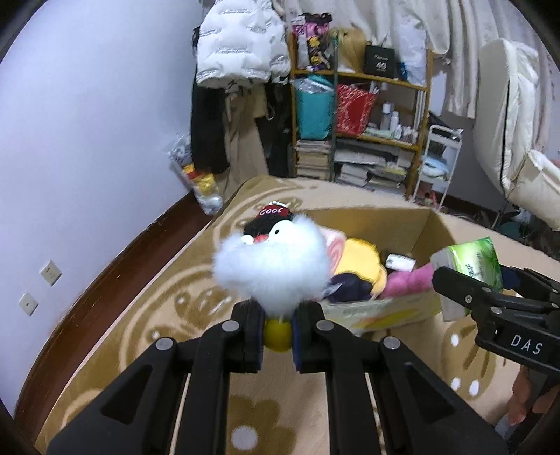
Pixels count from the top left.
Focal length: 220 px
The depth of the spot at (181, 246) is 1.113m.
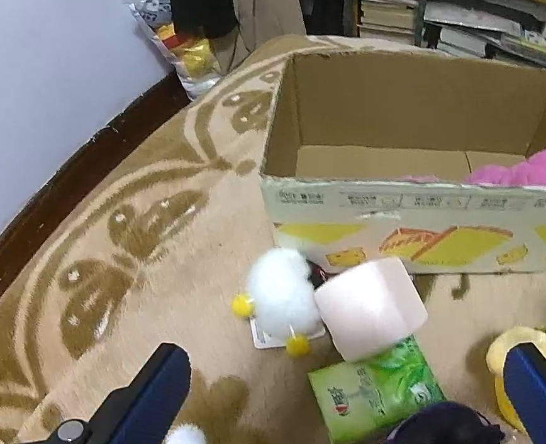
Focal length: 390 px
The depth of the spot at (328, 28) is 1.159m.
